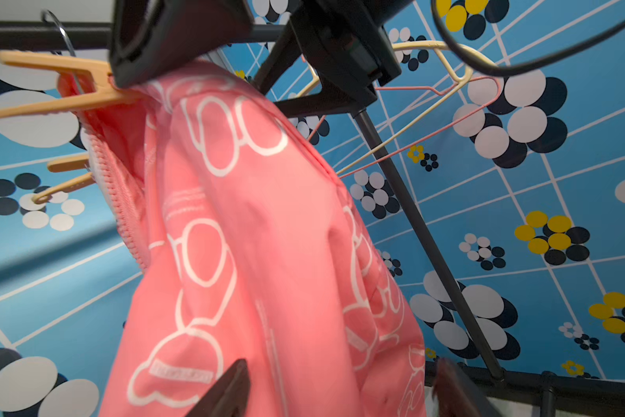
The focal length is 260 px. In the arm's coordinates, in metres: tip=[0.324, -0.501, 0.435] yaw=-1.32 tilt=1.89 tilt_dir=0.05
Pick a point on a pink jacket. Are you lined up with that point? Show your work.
Pink jacket: at (212, 156)
Going straight down, the gripper lands at: (337, 372)
Offset right in the picture: about -0.002 m
Offset up in the picture: about 0.013 m
Picture right, in the arm's axes = (cos(yaw), sin(yaw)) = (cos(-1.32), sin(-1.32)) = (0.248, -0.969)
Picture up, in the arm's axes = (-sin(yaw), cos(yaw)) = (0.969, 0.248)
Move = offset right * picture right + offset up * picture up = -0.002 * (0.248, -0.969) + 0.013 * (0.969, 0.248) = (0.012, 0.005) m
Goal = tip + move = (0.324, -0.501) + (0.012, 0.005) = (0.336, -0.496) m
Distance to move = sqrt(0.012^2 + 0.005^2) = 0.013 m
Lined up (within 0.02 m)? 0.013 < 0.02, so yes
